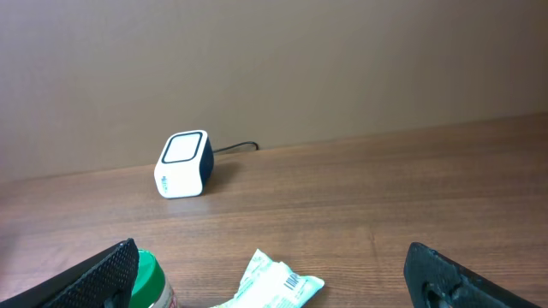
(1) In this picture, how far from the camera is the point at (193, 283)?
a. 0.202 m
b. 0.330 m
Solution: b.
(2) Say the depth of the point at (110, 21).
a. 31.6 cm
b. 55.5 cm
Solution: b.
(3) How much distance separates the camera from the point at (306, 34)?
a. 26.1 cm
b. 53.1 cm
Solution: b.
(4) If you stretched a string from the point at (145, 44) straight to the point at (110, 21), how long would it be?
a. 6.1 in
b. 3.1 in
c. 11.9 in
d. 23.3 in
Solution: b.
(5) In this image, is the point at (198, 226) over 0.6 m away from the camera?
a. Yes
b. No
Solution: b.
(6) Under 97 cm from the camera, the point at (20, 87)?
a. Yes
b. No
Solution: a.
